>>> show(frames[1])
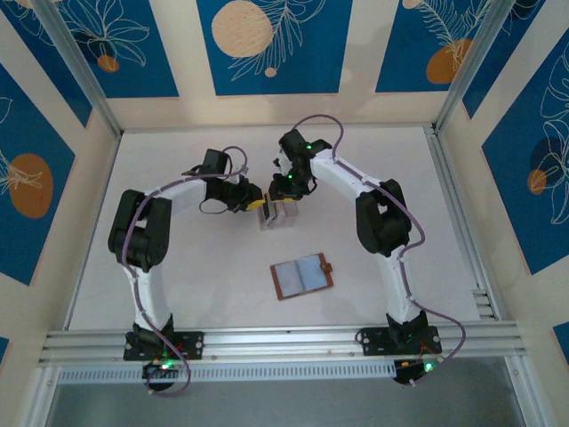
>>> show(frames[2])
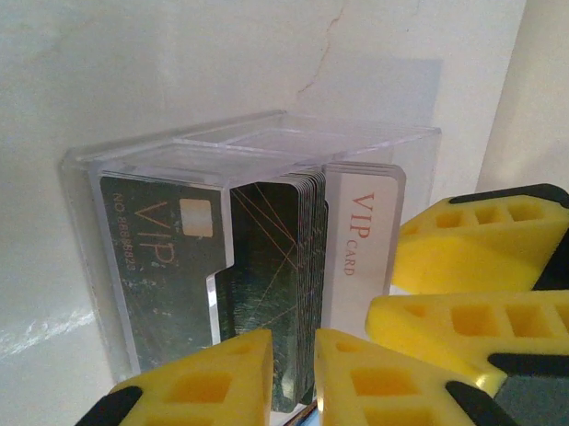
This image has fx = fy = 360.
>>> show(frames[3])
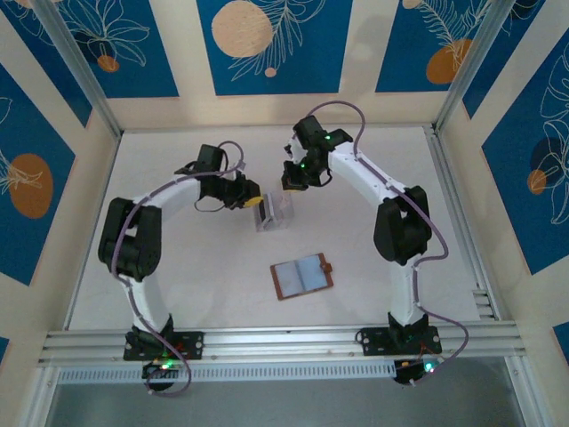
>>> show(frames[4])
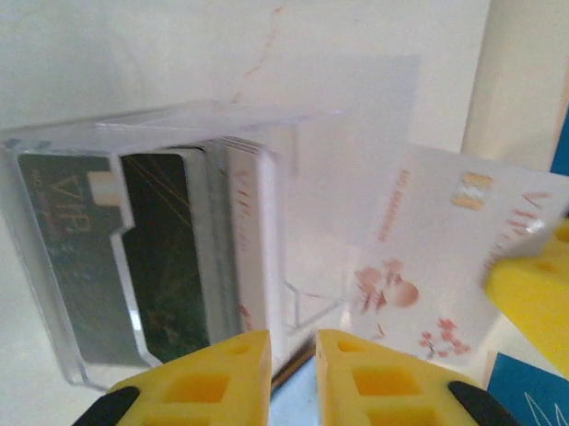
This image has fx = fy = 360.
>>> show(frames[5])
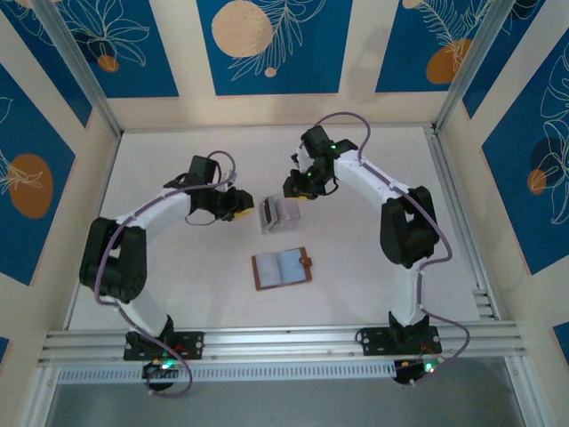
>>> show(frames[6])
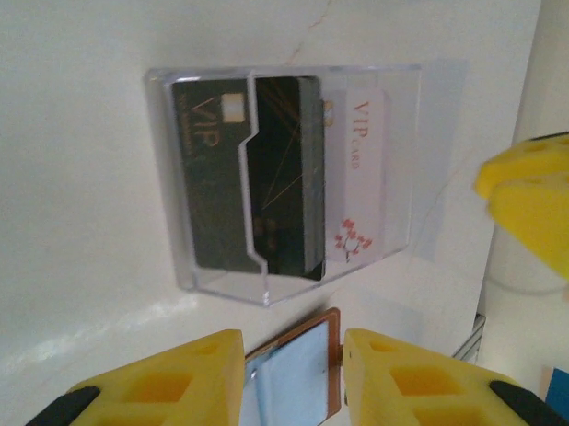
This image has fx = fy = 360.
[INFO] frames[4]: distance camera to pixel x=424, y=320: 5.4 inches
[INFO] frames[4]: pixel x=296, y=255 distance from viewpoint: 10.5 inches
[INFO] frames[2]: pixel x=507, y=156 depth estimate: 24.2 inches
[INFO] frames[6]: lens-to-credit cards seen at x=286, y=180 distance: 5.9 inches
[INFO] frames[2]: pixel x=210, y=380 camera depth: 2.8 inches
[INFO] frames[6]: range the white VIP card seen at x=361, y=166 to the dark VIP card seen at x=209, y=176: 2.7 inches
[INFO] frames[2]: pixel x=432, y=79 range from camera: 11.7 inches
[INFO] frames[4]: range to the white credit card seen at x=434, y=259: 4.9 inches
